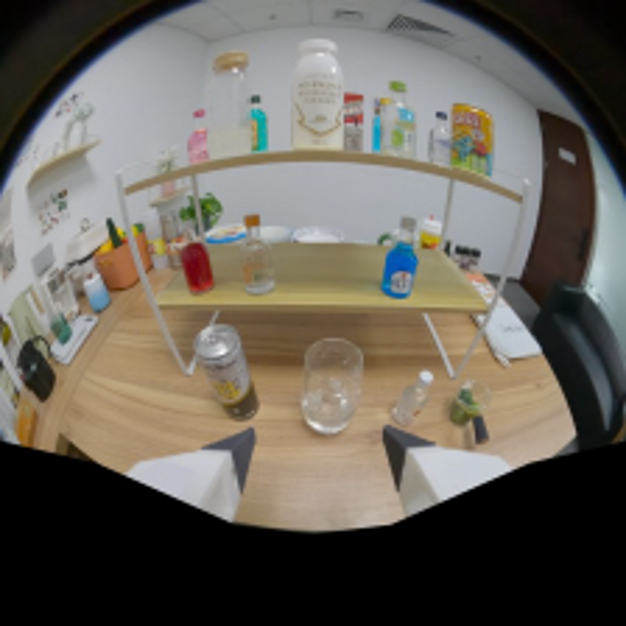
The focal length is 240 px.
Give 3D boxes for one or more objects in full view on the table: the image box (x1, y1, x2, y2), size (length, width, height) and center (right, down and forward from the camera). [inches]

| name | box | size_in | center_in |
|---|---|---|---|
| silver beverage can | [193, 324, 257, 419] | [2.1, 1.9, 5.7] | [-4.1, 3.6, 11.6] |
| clear glass cup | [450, 380, 492, 425] | [2.3, 2.3, 2.1] | [9.5, 5.7, 11.9] |
| clear glass cup | [302, 338, 363, 433] | [2.6, 2.5, 5.3] | [0.9, 4.0, 11.3] |

